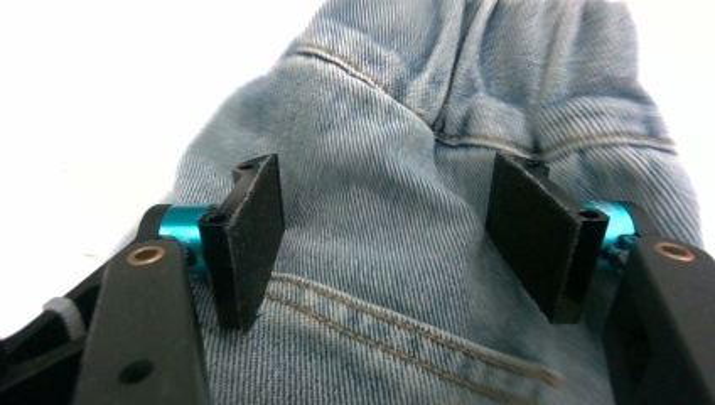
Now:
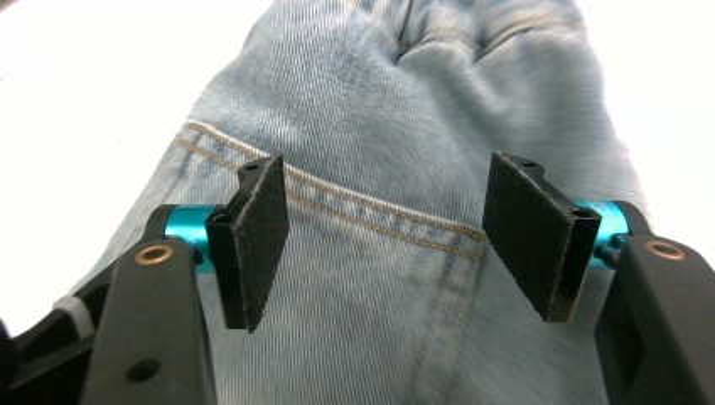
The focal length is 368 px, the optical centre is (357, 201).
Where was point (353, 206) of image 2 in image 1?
[370, 319]
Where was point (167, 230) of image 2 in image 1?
on the gripper
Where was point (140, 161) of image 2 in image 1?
[98, 203]
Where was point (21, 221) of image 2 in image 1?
out of view
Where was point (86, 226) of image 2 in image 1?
[23, 288]
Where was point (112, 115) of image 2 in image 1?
[64, 139]
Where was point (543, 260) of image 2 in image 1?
on the gripper
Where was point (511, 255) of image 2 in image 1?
on the gripper
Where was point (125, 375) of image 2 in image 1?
on the gripper
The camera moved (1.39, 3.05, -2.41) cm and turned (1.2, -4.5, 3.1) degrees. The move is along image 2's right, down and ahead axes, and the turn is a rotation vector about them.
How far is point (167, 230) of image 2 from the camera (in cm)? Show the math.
In image 1: it moves with the camera, so can't triangulate
Estimated depth ≈ 7.6 cm
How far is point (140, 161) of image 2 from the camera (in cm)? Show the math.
In image 1: (98, 203)
Lens distortion: small
With the camera's turn undone = (98, 203) rotated by (-1.2, 4.5, -3.1) degrees = (140, 223)
Disparity in y = 223 - 161 = 62 px
Pixels from centre = 223 - 201 = 22 px
Depth = (focal length * move down - pixels from centre * move ahead) / disparity = (368 * 3.05 - 22 * (-2.41)) / 62 = (1122.4 - (-53.02)) / 62 = 1175.42 / 62 = 19.0 cm
